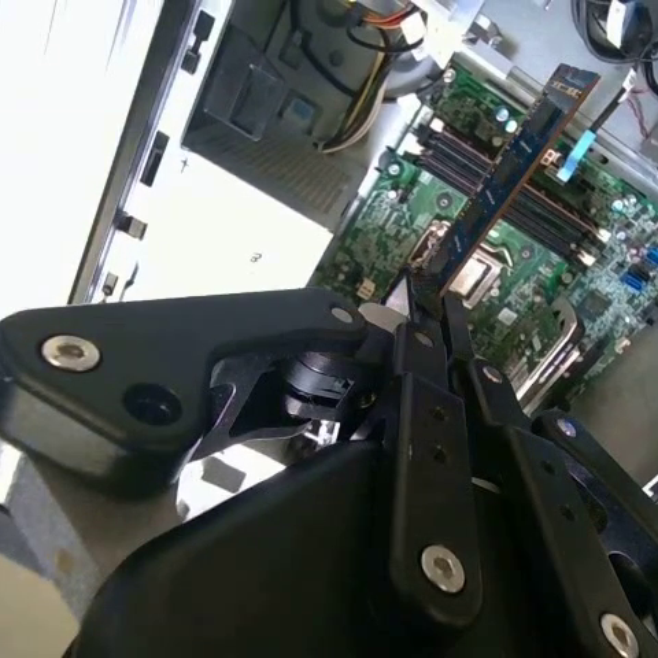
<question>Does this frame include the ram?</question>
<answer>Yes</answer>
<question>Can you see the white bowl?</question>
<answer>No</answer>
<question>Where in the image can you see the green motherboard?</question>
<answer>617,274</answer>
